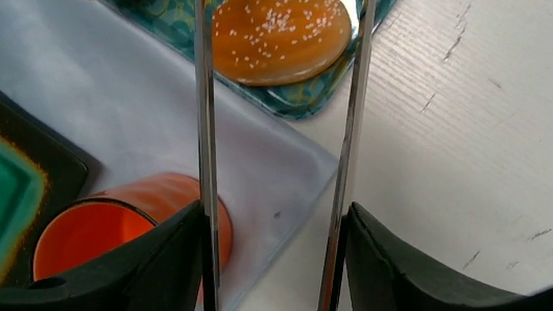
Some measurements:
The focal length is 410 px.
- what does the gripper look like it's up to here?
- it seems to be lining up to pick up or put down the sesame bun on the teal patterned surface.
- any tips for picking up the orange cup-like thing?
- grip it gently by the sides
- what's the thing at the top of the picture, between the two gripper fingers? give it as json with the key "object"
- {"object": "sesame seed bun"}
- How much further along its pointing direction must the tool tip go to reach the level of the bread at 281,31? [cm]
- 9.9 cm
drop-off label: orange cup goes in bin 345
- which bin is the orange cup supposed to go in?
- the orange cup should go in bin 345.
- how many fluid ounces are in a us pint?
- 16 us fluid ounces
